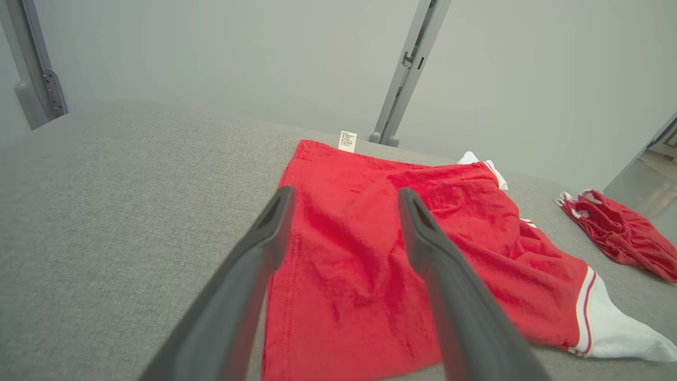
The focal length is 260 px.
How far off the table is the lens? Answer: approx. 8.2 inches
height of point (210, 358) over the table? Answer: approx. 5.7 inches
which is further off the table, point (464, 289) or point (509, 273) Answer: point (464, 289)
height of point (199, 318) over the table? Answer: approx. 5.7 inches
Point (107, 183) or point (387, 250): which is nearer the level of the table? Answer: point (107, 183)
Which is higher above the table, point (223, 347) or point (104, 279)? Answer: point (223, 347)
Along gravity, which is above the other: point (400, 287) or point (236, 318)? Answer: point (236, 318)
